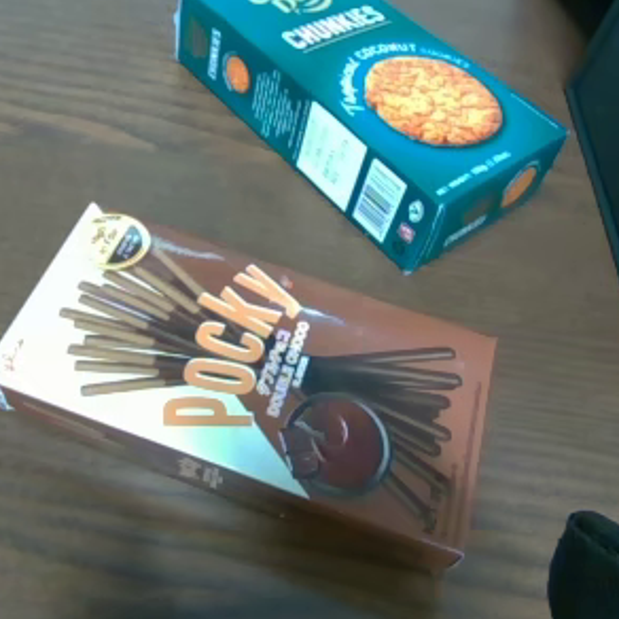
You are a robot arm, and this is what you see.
object length the brown Pocky stick box (centimeters)	14.5
the brown Pocky stick box width estimate (centimeters)	7.5
the brown Pocky stick box camera depth (centimeters)	20.2
